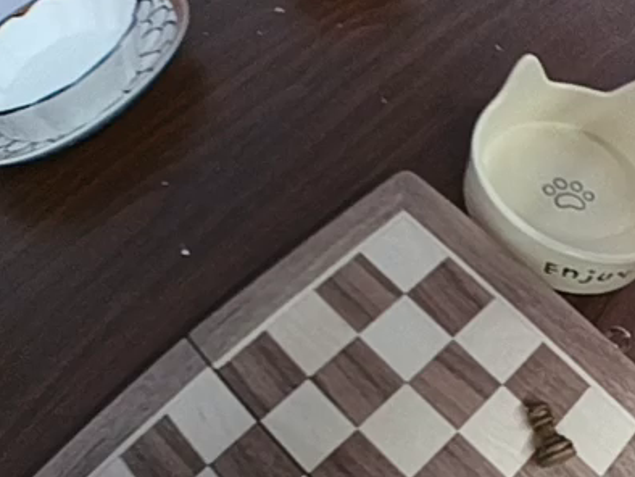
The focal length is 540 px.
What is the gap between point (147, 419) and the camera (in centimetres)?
22.5

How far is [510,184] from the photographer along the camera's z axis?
0.967 ft

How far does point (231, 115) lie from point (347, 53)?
96mm

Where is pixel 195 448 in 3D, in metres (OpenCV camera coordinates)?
(-0.054, 0.088, 0.217)

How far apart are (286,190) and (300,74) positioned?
0.334 ft

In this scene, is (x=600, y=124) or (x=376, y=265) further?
(x=600, y=124)

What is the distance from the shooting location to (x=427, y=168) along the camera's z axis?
12.50 inches

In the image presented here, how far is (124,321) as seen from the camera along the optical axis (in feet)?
0.920

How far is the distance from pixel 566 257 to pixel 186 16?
0.970ft

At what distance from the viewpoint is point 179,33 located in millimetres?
351

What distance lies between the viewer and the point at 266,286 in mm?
255

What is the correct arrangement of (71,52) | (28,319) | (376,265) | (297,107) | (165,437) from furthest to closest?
(71,52), (297,107), (28,319), (376,265), (165,437)

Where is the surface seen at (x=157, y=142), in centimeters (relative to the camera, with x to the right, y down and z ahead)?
(-10.6, -6.4, 34.8)

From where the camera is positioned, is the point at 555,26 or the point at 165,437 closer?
the point at 165,437

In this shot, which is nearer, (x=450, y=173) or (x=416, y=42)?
(x=450, y=173)

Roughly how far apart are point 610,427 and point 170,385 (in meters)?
0.199

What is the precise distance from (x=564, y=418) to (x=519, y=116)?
0.604ft

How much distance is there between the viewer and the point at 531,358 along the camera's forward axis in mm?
226

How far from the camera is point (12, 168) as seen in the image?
0.353m

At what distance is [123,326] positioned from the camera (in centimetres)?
27.9

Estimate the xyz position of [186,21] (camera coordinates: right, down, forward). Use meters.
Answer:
(-0.095, -0.152, 0.357)

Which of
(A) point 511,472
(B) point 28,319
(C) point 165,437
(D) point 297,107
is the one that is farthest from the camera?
(D) point 297,107

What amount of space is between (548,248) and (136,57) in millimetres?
284
